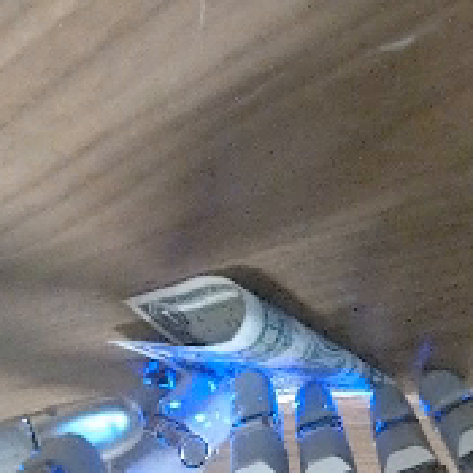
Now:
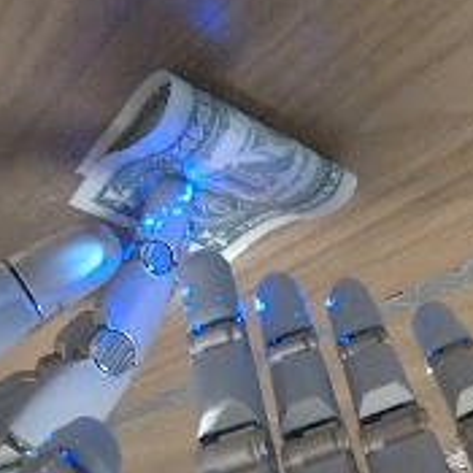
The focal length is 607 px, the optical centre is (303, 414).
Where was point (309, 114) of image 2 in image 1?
[352, 331]
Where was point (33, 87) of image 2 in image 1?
[96, 237]
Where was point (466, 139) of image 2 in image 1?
out of view
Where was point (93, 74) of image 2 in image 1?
[154, 246]
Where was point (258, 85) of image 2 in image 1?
[303, 300]
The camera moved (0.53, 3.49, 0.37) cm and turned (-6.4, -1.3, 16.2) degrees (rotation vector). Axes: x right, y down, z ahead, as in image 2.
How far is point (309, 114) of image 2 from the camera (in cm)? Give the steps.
Same point in image 1: (352, 331)
Lens distortion: small, but non-square pixels can throw off triangulation
Estimated depth ≈ 17.9 cm
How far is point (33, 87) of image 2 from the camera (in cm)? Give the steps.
Same point in image 1: (96, 237)
Lens distortion: small, but non-square pixels can throw off triangulation
Estimated depth ≈ 16.8 cm
